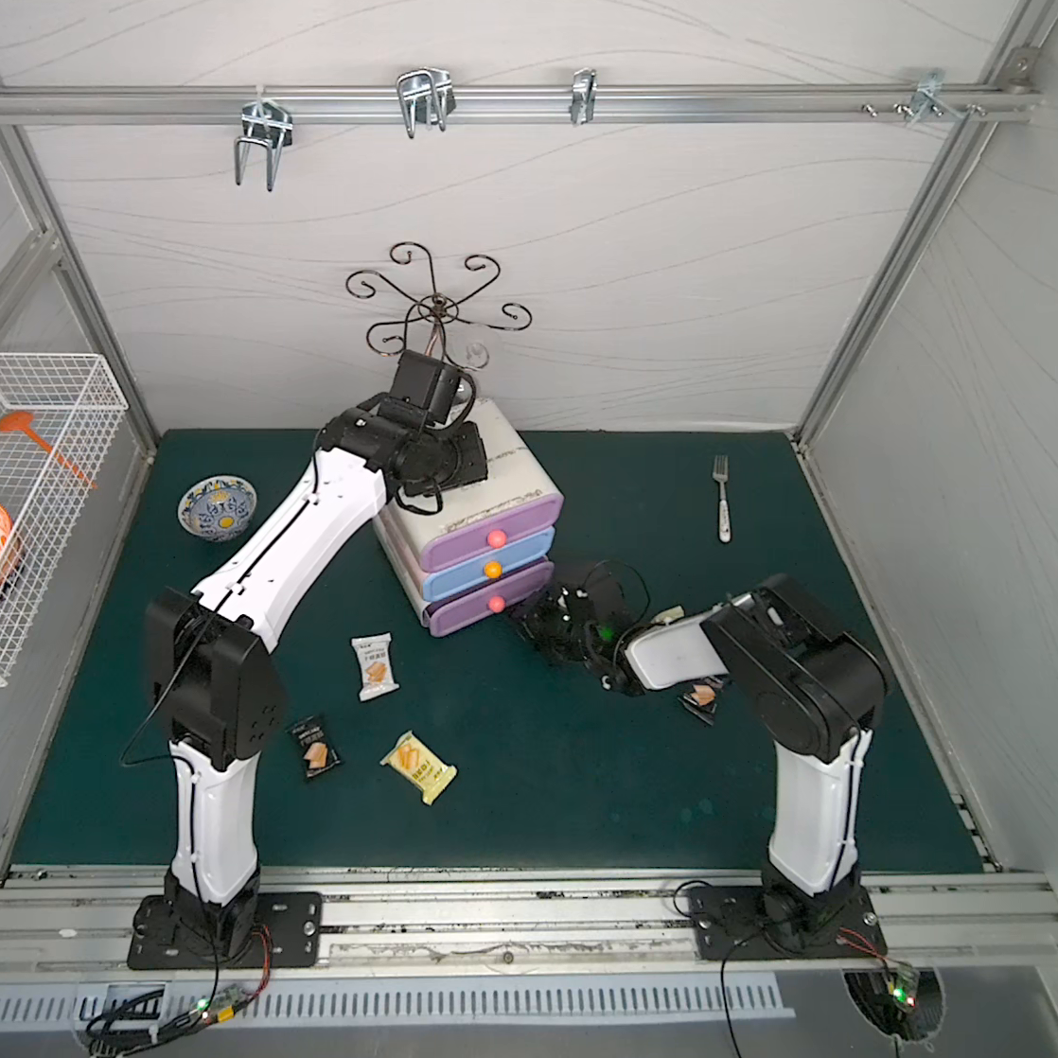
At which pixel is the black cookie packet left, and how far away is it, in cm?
(317, 757), 85.7 cm
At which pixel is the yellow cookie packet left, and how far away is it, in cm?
(411, 757), 85.8 cm
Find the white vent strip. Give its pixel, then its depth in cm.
(32, 1009), 70.3 cm
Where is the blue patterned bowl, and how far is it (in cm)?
(207, 504), 109.5 cm
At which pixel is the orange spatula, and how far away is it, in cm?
(19, 420), 79.5 cm
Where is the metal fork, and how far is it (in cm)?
(721, 461), 119.8 cm
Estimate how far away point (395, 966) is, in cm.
73.3
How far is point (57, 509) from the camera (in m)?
0.678
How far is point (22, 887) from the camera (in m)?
0.804
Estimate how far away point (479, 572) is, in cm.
91.2
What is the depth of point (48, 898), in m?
0.780
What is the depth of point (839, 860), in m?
0.623
